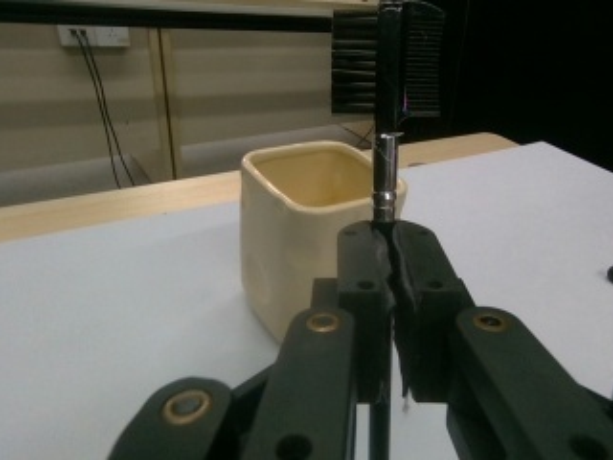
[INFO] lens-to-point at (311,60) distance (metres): 1.65
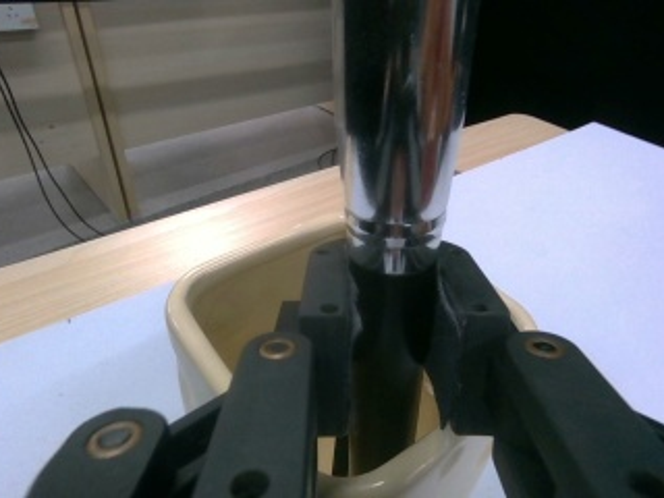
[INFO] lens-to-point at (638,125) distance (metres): 0.94
